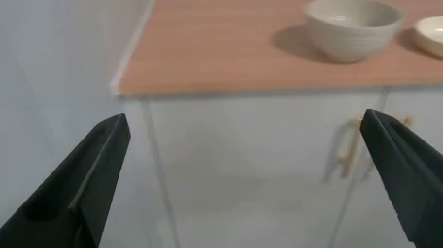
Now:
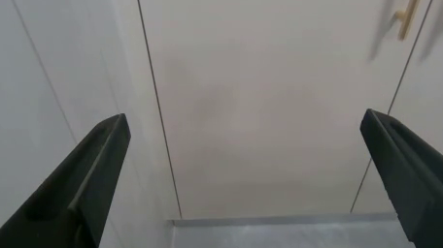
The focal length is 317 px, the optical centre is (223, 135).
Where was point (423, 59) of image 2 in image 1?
[363, 182]
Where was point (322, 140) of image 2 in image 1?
[293, 228]
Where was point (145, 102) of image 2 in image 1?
[159, 210]
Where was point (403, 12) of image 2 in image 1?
[344, 156]
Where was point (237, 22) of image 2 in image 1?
[225, 168]
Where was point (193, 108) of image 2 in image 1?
[195, 213]
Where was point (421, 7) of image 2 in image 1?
[357, 156]
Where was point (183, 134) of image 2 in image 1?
[187, 226]
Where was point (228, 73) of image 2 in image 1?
[220, 193]
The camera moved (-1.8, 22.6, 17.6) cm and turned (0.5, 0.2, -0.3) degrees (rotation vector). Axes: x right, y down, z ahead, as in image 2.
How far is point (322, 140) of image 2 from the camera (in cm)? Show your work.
In image 1: (293, 228)
Lens distortion: small
Corrected for the turn = (293, 228) rotated by (-0.5, -0.2, 0.3) degrees = (292, 231)
Shift in y = 231 - 140 = 91 px
Pixels from centre = 231 - 135 = 96 px
Depth = (focal length · move down - pixels from centre · move ahead) / shift = (317 · 22.6 - 96 · 17.6) / 91 = (7164.2 - 1689.6) / 91 = 5474.6 / 91 = 60.2 cm
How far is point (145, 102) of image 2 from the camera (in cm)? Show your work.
In image 1: (159, 210)
Lens distortion: small
Corrected for the turn = (159, 210) rotated by (-0.5, -0.2, 0.3) degrees = (157, 213)
Shift in y = 213 - 102 = 111 px
Pixels from centre = 213 - 135 = 78 px
Depth = (focal length · move down - pixels from centre · move ahead) / shift = (317 · 22.6 - 78 · 17.6) / 111 = (7164.2 - 1372.8) / 111 = 5791.4 / 111 = 52.2 cm
